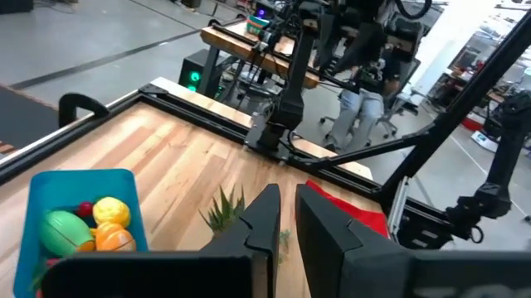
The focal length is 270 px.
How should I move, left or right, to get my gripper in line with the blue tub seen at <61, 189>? Left.
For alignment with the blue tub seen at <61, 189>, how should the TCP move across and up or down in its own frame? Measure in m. Left: 0.314 meters; down: 0.131 meters.
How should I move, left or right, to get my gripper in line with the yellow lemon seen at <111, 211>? Left.
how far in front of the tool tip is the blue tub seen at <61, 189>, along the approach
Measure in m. 0.252 meters.
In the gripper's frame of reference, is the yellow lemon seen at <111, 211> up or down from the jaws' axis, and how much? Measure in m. Down: 0.157 meters.
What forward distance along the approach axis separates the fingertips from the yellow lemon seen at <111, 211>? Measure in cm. 23.3 centimeters.
